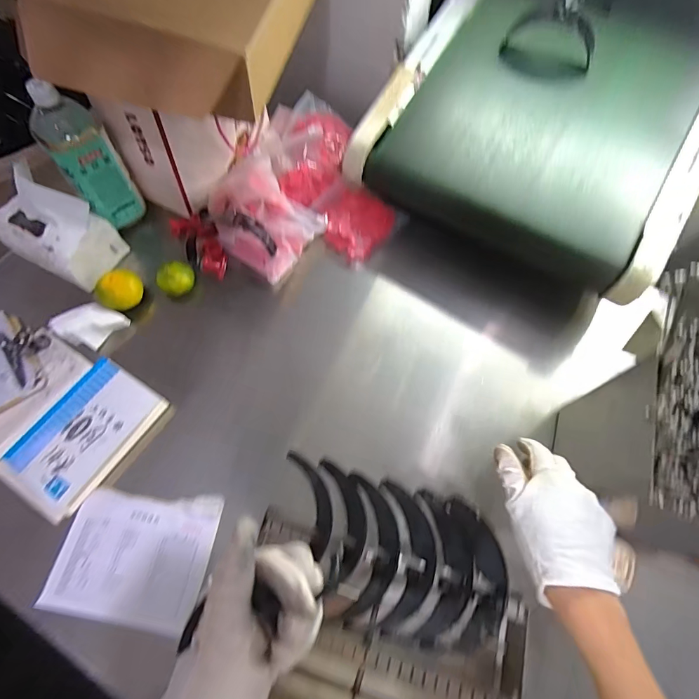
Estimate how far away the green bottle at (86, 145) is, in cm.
57.8
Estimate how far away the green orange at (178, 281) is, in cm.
62.1
